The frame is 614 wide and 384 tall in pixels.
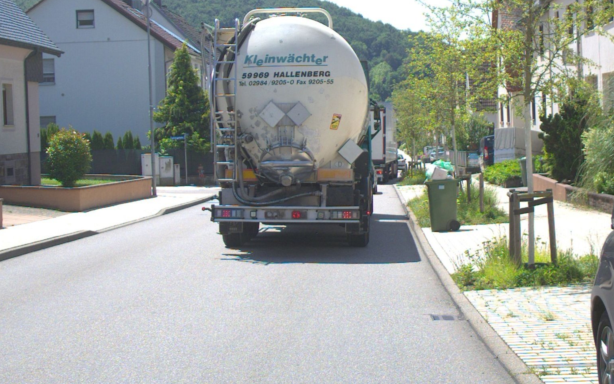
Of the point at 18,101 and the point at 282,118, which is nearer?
the point at 282,118

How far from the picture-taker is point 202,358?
10768mm

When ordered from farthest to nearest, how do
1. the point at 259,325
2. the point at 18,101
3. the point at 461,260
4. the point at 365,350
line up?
the point at 18,101
the point at 461,260
the point at 259,325
the point at 365,350

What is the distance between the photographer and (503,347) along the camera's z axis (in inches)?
435

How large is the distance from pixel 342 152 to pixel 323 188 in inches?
26.2

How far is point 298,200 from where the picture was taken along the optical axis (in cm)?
2100

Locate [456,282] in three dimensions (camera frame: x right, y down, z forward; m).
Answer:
(1.85, 1.12, 17.09)

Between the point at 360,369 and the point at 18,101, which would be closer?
the point at 360,369

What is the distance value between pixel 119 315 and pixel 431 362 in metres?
4.19

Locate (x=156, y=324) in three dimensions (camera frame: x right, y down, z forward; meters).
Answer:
(-1.42, 1.24, 13.00)

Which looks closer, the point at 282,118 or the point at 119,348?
the point at 119,348

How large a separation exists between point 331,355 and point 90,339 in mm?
2374

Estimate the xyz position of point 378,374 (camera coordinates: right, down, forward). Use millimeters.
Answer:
(519, 1310, 9945)

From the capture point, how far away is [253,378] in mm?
9852

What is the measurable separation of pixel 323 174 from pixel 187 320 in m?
8.52

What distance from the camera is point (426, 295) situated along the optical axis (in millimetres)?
15782

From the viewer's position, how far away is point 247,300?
15205mm

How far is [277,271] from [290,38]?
391 cm

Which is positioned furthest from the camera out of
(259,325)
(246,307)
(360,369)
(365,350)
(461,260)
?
(461,260)

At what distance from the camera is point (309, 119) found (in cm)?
2077

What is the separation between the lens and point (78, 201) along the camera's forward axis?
36406mm

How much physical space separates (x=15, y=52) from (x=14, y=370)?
1311 inches

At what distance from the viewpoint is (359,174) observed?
21.4m
